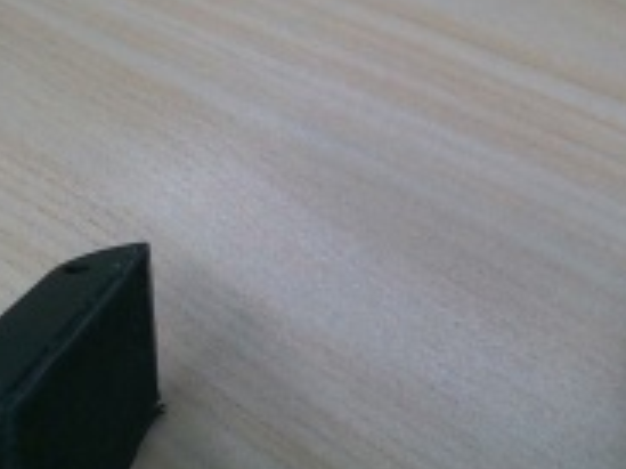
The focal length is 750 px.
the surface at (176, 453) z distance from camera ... 10.2 cm
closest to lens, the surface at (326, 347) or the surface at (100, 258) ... the surface at (100, 258)
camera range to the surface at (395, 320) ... 11.0 cm
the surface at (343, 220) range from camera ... 11.8 cm
